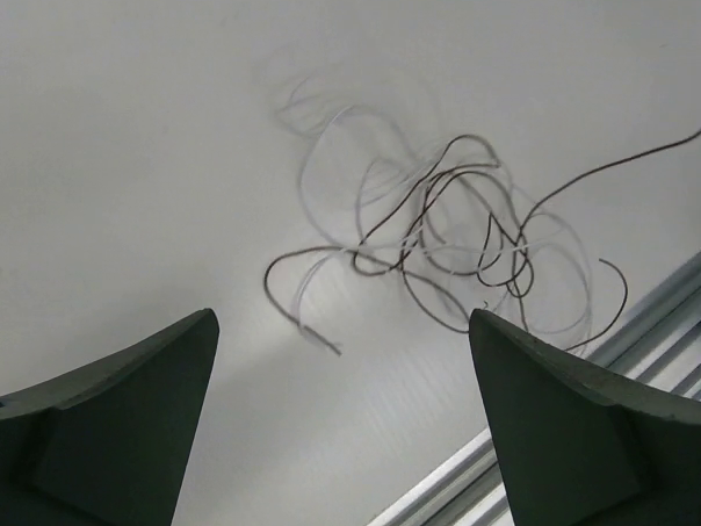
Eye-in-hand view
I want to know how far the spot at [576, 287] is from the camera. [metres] 0.382 metres
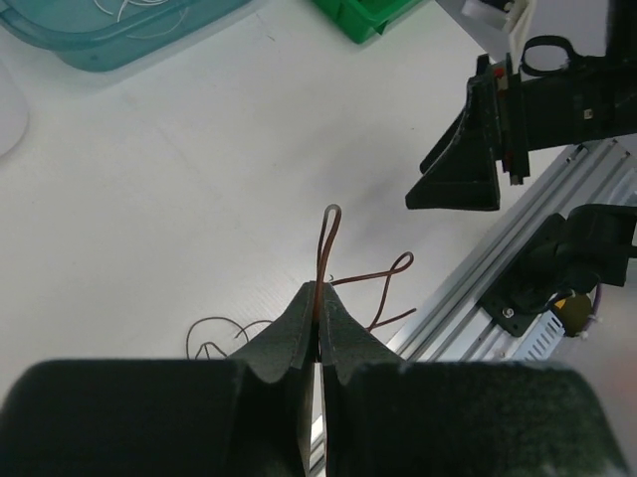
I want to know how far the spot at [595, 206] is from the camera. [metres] 0.443 metres
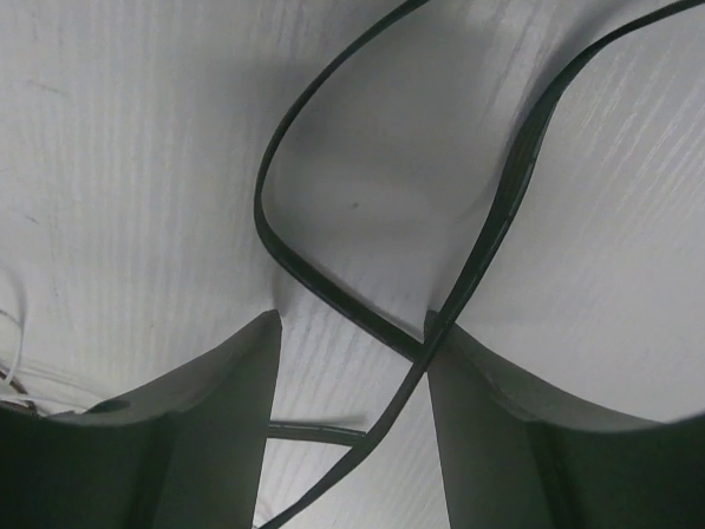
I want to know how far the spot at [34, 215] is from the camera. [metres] 0.140 metres
